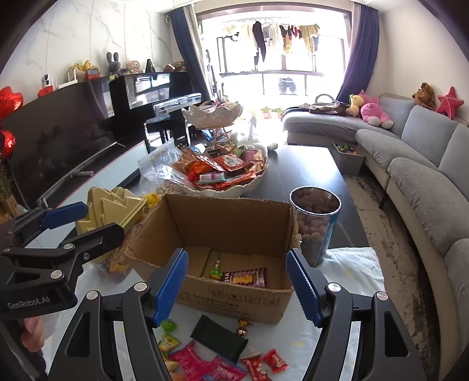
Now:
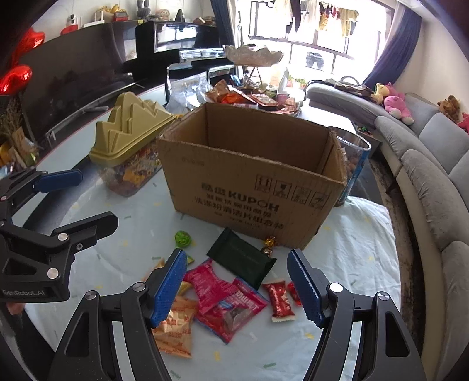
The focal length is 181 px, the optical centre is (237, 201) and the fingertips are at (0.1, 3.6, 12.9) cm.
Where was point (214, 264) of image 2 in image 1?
[196, 345]
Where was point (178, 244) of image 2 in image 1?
[164, 330]
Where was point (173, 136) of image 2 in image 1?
[137, 244]
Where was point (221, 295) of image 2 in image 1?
[204, 371]
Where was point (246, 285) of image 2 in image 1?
[226, 360]
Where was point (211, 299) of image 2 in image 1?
[196, 375]
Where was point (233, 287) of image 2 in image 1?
[214, 364]
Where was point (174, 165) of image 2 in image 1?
[144, 273]
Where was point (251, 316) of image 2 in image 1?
out of view
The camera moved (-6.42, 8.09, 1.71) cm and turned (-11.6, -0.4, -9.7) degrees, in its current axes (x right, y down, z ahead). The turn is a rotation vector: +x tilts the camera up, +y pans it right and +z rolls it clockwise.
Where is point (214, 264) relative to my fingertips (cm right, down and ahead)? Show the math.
Match in image 1: (196, 345)
Lens distortion: too large to triangulate
Depth ≈ 24.9 cm
Right of the camera ≈ -3.3 cm
Down from the camera ≈ 9.1 cm
From the fingertips = (right, down, depth) − fingertips = (-3.3, 9.1, 24.9) − (0.1, 3.6, 12.9) = (-3.4, 5.5, 12.0) cm
Between the fingers? no
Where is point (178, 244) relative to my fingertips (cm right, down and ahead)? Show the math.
Match in image 1: (164, 330)
Lens distortion: too large to triangulate
Depth ≈ 25.4 cm
Right of the camera ≈ -8.8 cm
Down from the camera ≈ 6.3 cm
From the fingertips = (right, down, depth) − fingertips = (-8.8, 6.3, 25.4) − (0.1, 3.6, 12.9) = (-8.9, 2.7, 12.5) cm
Between the fingers? no
